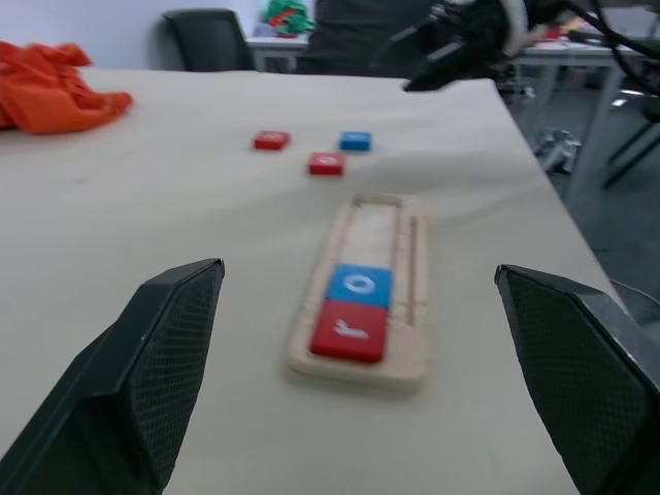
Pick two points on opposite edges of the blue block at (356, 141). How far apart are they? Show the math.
True span ≈ 2.8 cm
Endpoints: (340, 141), (370, 141)
Span in the image = 370 - 340 = 30 px
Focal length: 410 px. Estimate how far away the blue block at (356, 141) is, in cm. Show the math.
Depth = focal length · true span / span in the image = 410 · 2.8 / 30 = 38.3 cm
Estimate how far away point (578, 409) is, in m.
0.069
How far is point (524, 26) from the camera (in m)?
0.276
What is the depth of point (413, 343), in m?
0.165
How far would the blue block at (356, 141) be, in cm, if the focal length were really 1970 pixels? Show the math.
Depth = focal length · true span / span in the image = 1970 · 2.8 / 30 = 183.9 cm
